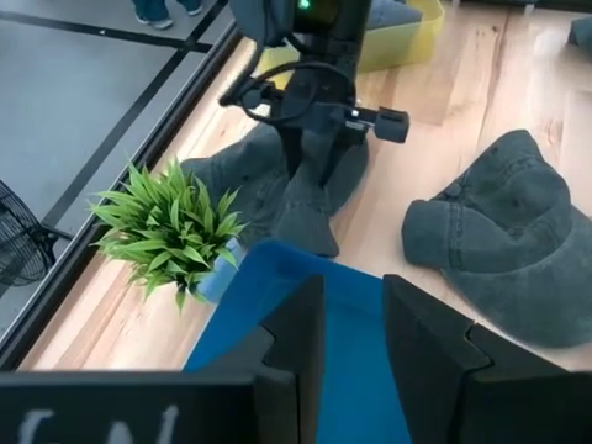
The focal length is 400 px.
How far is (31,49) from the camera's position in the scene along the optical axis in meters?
2.474

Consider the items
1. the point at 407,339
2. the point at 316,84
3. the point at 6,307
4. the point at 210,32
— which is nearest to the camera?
the point at 407,339

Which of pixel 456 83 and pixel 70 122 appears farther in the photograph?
pixel 70 122

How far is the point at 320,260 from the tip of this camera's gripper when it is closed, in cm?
26.3

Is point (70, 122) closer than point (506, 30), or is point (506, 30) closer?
point (506, 30)

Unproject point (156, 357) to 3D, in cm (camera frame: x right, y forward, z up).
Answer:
(-14.4, 41.8, -14.0)

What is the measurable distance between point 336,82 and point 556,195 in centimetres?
24.0

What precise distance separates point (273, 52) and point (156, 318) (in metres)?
0.374

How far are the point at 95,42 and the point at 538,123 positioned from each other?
262.7 cm

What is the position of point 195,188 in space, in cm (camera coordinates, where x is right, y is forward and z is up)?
(-9.3, 37.8, 3.2)

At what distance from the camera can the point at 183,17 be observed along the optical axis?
246.2 cm

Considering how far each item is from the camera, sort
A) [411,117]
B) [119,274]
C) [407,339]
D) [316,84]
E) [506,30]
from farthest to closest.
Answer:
[506,30] → [411,117] → [119,274] → [316,84] → [407,339]

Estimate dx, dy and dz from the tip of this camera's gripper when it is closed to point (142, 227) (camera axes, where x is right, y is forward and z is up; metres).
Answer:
(-0.144, 0.232, 0.015)

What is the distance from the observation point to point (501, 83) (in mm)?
549

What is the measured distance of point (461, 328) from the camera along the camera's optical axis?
0.070 m

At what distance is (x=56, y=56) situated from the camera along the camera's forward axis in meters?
2.405

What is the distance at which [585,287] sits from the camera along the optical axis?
0.344 metres

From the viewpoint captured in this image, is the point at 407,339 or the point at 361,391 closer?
the point at 407,339

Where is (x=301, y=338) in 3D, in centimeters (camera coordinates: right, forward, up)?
(0.1, 7.0, -2.0)

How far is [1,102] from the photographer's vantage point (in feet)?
7.286

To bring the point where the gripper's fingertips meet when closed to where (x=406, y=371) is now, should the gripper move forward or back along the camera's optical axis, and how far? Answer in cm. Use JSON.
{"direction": "back", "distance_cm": 2.6}

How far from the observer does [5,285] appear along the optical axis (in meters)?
1.540

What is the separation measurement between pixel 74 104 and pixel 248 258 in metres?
2.188

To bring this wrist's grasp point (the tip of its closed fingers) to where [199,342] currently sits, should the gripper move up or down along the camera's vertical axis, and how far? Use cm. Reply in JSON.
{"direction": "down", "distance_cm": 8.2}

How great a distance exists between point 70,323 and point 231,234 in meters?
0.235

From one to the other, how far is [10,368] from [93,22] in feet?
8.925

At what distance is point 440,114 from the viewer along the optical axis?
534 millimetres
